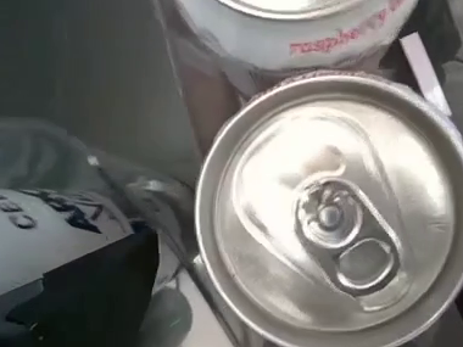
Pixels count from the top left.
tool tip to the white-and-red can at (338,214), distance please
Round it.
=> 2 cm
